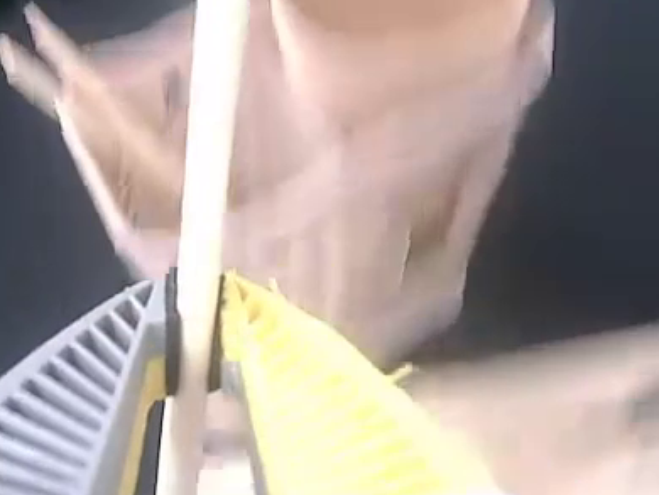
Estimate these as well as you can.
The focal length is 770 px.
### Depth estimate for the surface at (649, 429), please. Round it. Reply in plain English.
About 36 cm.

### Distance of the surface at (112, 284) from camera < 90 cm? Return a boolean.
true

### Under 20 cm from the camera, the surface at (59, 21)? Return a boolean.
false

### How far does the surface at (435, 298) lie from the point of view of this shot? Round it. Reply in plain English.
38 cm or so.

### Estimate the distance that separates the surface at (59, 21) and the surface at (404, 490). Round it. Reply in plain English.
They're about 50 cm apart.

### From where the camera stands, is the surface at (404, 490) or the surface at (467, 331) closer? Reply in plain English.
The surface at (404, 490) is in front.

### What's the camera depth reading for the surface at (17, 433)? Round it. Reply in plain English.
Maybe 9 cm.

